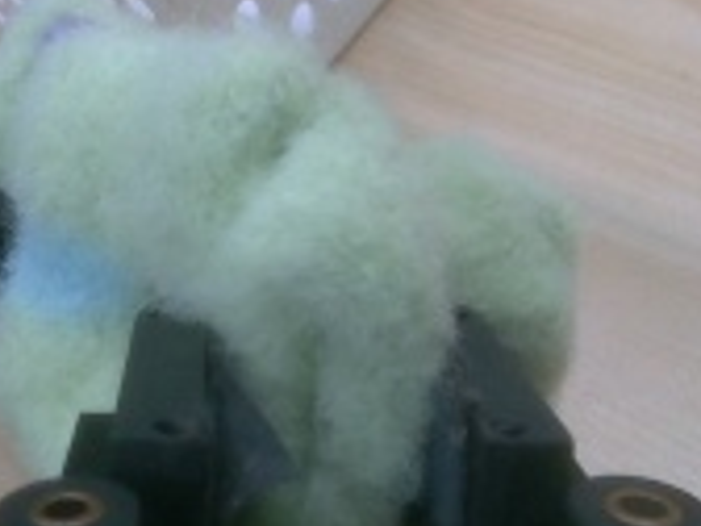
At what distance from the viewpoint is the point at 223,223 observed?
0.087 metres

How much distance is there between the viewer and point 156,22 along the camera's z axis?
214 millimetres

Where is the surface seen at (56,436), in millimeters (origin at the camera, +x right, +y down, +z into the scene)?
(-32, 19, 95)

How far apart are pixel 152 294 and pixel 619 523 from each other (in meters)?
0.049

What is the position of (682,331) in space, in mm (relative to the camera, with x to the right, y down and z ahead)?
(65, 14, 191)

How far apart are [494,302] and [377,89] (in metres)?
0.171

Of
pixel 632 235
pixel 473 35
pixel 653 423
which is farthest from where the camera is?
pixel 473 35

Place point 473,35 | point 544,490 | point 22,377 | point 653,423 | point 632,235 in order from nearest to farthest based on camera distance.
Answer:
1. point 544,490
2. point 22,377
3. point 653,423
4. point 632,235
5. point 473,35

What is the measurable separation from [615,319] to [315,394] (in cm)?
12.6

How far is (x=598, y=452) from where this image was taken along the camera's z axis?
0.183 metres

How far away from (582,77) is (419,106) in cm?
4.0

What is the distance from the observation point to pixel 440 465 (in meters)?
0.081

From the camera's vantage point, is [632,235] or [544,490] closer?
[544,490]

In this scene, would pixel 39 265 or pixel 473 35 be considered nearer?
pixel 39 265

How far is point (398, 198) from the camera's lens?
3.35 inches

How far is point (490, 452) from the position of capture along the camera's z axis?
0.241ft

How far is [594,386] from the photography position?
7.50 inches

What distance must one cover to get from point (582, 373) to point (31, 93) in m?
0.129

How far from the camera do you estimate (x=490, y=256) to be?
0.296ft

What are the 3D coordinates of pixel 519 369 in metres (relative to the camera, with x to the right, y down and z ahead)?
(0.015, 0.010, 0.084)

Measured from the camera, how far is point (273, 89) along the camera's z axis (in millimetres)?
89
